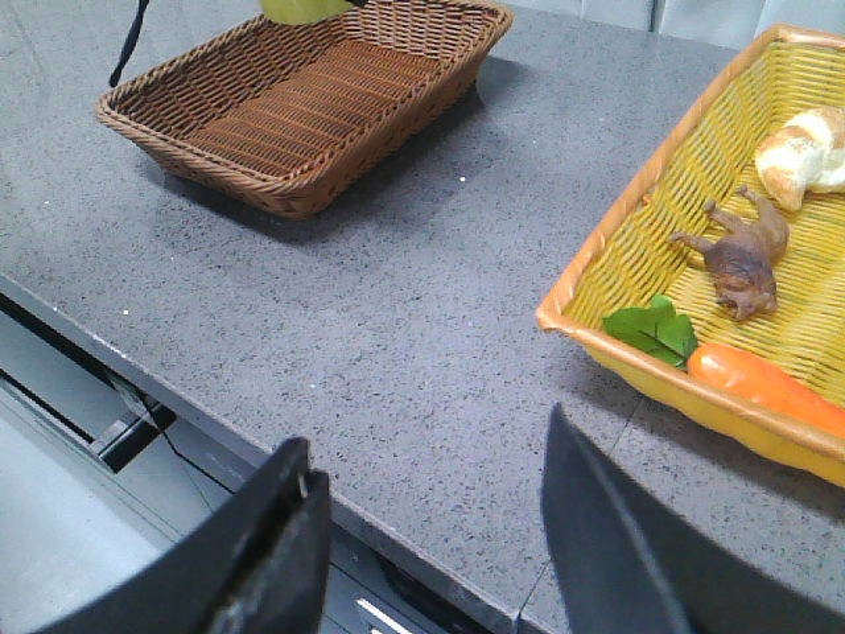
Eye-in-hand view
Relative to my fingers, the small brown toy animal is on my right.
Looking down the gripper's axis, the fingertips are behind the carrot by 22 centimetres.
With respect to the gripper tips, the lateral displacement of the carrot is 16 centimetres to the right.
